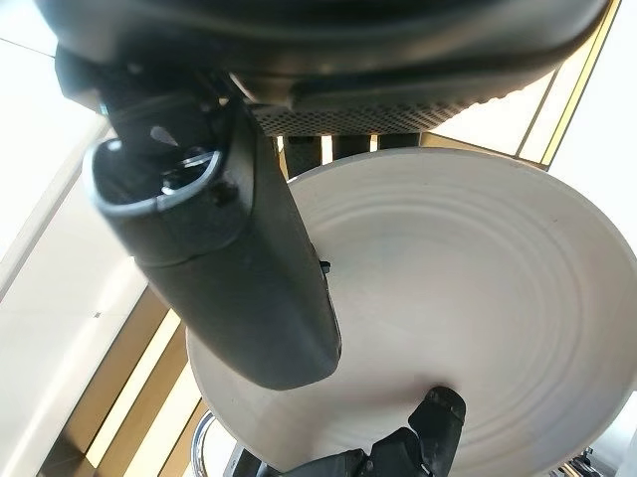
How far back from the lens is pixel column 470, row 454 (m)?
0.158 metres
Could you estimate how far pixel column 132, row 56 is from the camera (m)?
0.045 metres
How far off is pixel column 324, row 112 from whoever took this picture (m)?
0.064 metres
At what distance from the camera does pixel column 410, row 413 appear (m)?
0.168 metres
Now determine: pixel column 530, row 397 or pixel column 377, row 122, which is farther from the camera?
pixel column 530, row 397
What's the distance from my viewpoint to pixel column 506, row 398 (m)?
0.156 metres
